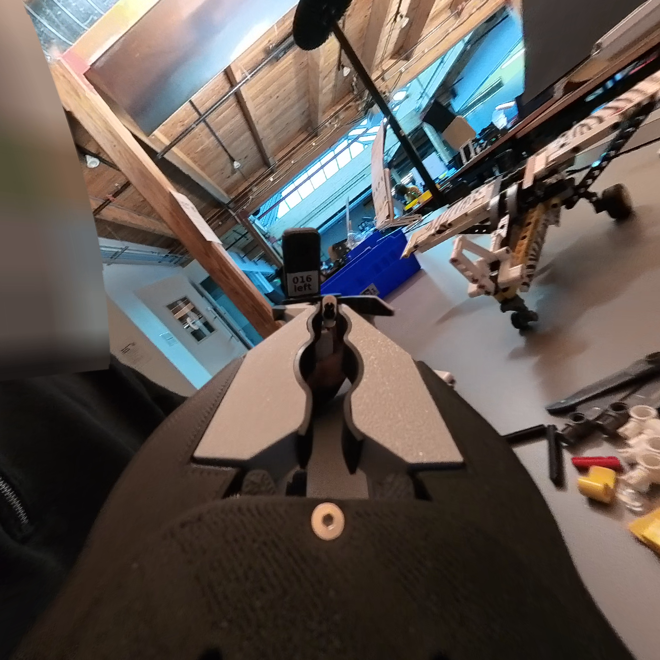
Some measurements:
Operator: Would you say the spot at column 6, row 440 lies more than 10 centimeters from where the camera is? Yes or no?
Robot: Yes.
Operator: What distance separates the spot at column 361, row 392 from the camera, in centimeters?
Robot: Roughly 8.2 centimeters.
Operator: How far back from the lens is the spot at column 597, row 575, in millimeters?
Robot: Roughly 93 millimeters.
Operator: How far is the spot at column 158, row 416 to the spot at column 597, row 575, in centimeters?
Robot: Roughly 38.6 centimeters.
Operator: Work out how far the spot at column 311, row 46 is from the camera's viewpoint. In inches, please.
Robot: Roughly 62.7 inches.
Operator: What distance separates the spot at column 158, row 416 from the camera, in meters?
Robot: Roughly 0.337 meters.
